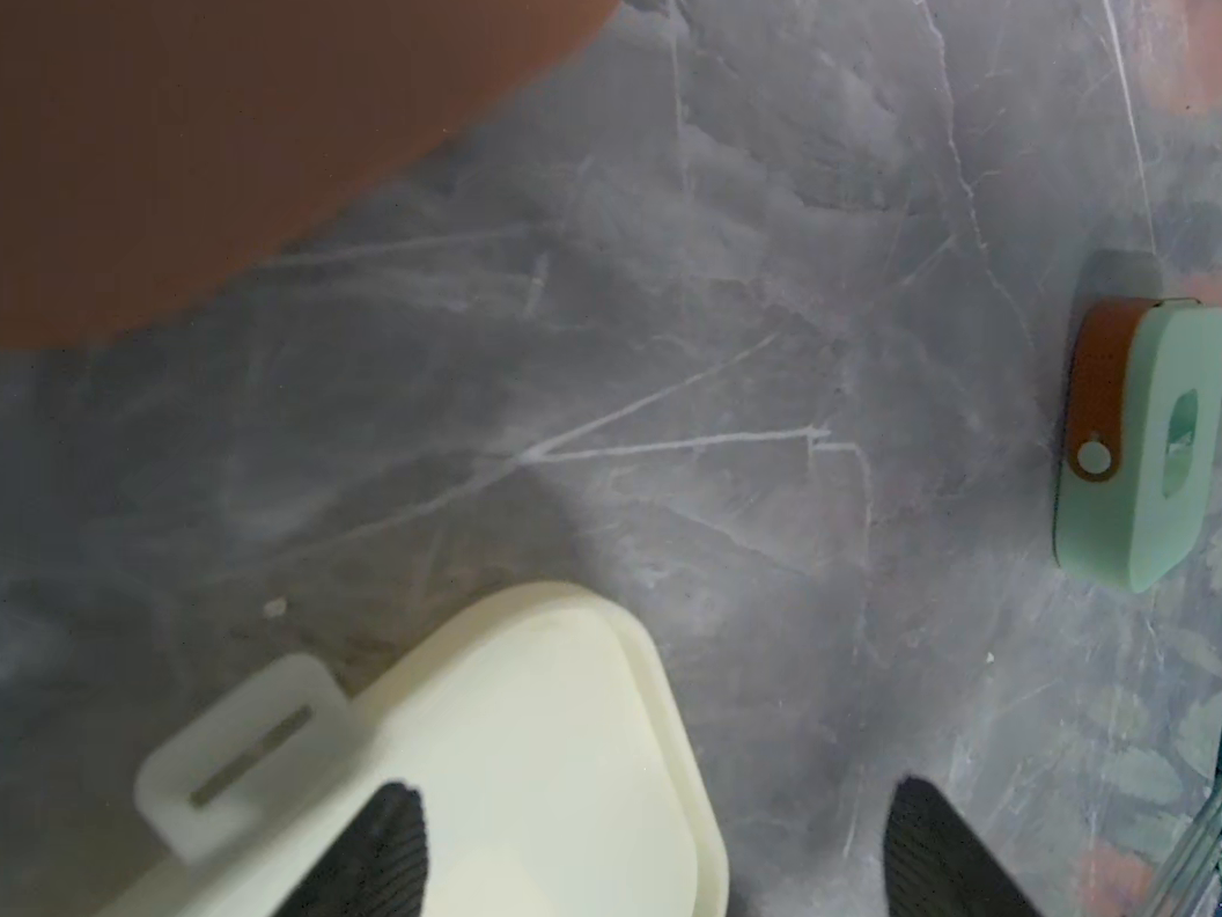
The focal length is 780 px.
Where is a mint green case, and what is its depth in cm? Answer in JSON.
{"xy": [1127, 522], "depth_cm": 29.2}
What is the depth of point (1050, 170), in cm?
26.4
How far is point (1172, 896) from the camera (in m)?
0.545
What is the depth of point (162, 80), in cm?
7.1
